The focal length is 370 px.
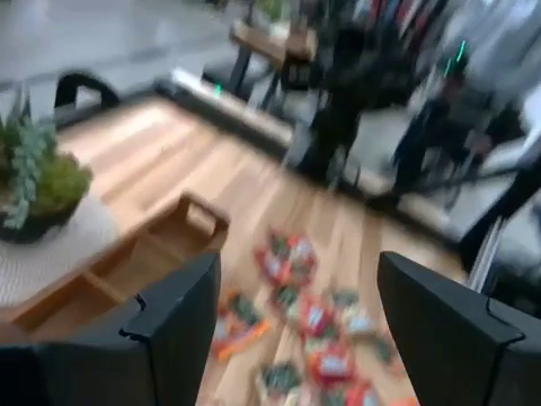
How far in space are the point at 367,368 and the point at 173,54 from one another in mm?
3460

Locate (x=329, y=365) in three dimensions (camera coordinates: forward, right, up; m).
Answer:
(0.403, 0.066, -0.182)

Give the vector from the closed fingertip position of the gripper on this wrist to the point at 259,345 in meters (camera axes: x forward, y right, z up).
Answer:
(0.284, -0.023, -0.134)

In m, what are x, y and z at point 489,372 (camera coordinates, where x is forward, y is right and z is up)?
(0.062, 0.038, -0.029)

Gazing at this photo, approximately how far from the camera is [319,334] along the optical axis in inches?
17.02

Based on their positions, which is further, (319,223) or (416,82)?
(319,223)

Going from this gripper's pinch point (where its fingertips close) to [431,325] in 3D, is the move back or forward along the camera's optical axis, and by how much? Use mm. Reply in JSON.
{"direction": "back", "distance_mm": 31}

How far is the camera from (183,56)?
341.8 centimetres

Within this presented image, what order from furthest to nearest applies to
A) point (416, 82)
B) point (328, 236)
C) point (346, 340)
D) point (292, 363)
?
point (328, 236) > point (416, 82) > point (346, 340) > point (292, 363)

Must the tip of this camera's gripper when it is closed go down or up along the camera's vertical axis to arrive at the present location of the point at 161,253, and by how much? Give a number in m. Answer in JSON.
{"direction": "down", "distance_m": 0.032}

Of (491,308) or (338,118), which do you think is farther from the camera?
(338,118)

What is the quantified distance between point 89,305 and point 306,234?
347 mm

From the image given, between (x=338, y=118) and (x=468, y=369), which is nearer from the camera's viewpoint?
(x=468, y=369)

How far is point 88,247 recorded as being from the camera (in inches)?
15.42

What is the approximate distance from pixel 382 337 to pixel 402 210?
0.368 meters

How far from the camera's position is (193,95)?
2.635 feet

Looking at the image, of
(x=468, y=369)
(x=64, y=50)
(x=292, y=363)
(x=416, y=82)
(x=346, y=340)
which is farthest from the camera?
(x=64, y=50)

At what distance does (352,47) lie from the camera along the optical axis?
0.537 m

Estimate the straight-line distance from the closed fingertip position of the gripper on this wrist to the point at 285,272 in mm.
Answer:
392

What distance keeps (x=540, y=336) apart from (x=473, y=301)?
0.55 inches

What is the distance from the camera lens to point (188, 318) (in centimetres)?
7.4

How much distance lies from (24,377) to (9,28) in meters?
3.235

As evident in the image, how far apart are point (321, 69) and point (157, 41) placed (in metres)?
3.433

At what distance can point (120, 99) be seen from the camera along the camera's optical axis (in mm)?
642

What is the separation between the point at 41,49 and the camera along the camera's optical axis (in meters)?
2.443

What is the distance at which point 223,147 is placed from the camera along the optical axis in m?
0.708

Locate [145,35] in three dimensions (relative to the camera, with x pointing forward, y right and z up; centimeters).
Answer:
(344.9, -117.2, 157.5)
